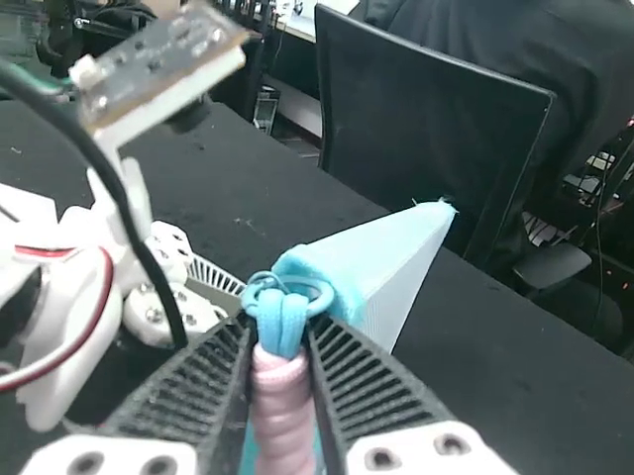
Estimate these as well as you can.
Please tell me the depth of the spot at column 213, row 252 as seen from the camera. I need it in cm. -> 37.2 cm.
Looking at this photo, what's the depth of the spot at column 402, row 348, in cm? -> 33.8 cm.
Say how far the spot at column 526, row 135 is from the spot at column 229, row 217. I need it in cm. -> 41.2 cm.
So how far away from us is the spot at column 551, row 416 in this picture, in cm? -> 32.1 cm.
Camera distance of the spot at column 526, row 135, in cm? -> 58.9 cm.
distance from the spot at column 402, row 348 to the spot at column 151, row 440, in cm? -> 28.5 cm.
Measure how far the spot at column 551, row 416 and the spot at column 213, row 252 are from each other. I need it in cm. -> 28.2 cm.
